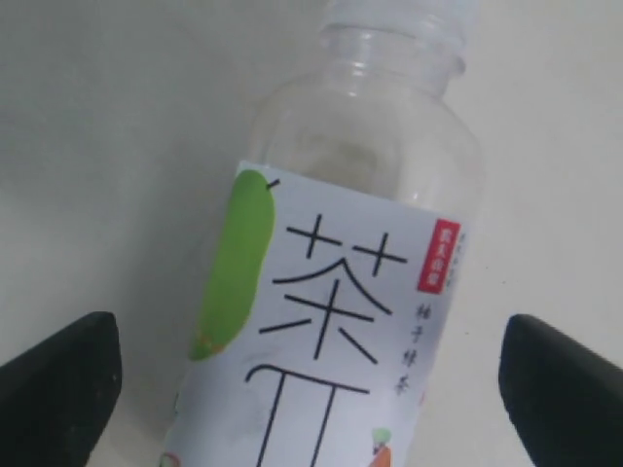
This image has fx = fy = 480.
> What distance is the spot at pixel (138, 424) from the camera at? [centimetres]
about 18 cm
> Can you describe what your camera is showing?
A clear plastic bottle with a printed label lies on a plain, pale grey surface between two dark, blurry gripper tips.
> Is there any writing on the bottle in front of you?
Yes, there is.
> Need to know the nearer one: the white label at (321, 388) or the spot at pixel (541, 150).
the white label at (321, 388)
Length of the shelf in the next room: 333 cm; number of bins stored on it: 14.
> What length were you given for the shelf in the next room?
The shelf in the next room is given as 333 cm long.
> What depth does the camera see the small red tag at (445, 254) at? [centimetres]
about 11 cm
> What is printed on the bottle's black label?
The label is white, not black; it has large dark characters on it.
